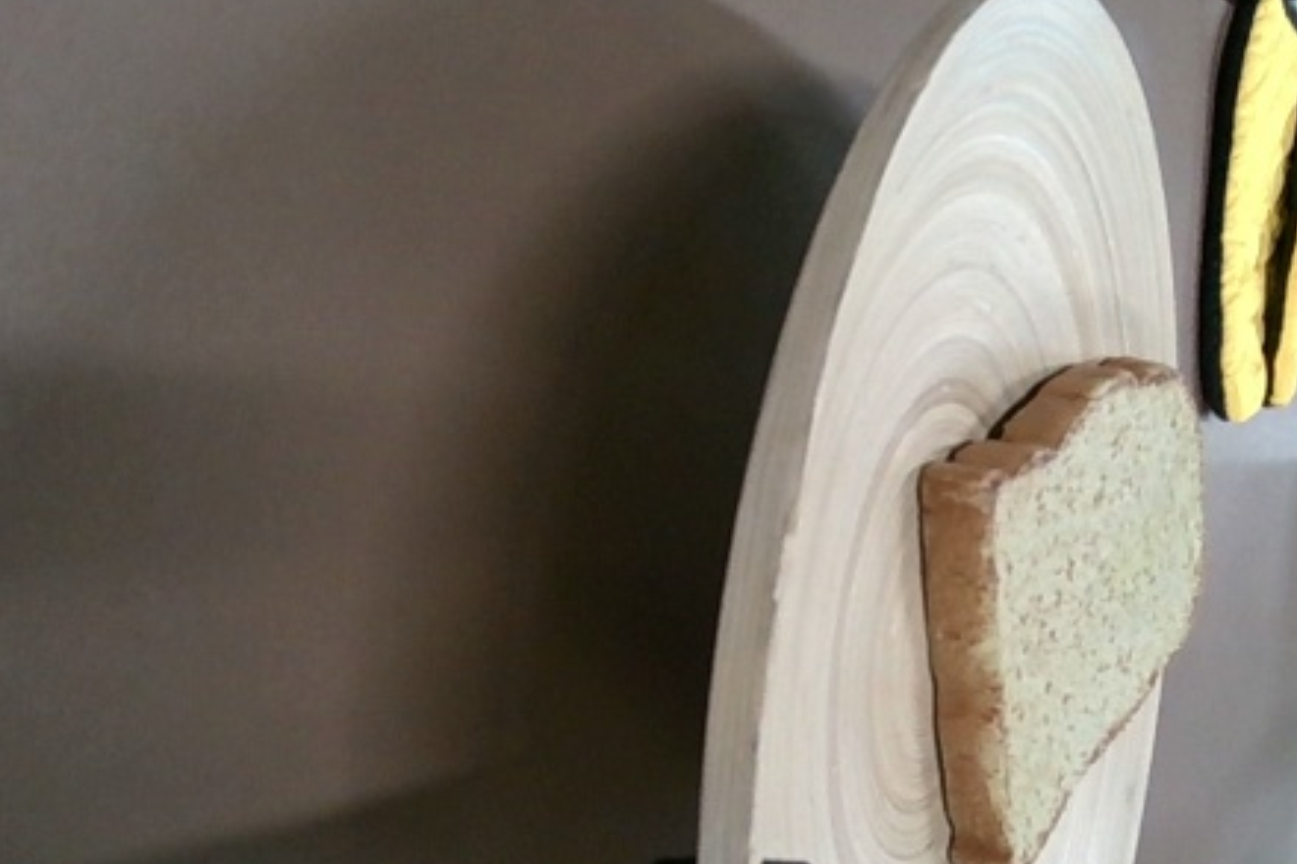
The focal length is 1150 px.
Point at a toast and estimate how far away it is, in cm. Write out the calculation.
Position in the image: (1071, 597)
Endpoints: (1059, 370), (1059, 818)
Span in pixels = 818 − 370 = 448 px
Actual span ≈ 12.2 cm
Distance = focal length × actual span ÷ span in pixels = 1150 × 12.2 ÷ 448 = 31.3 cm
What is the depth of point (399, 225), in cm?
18.8
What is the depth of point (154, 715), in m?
0.161
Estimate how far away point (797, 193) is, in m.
0.284
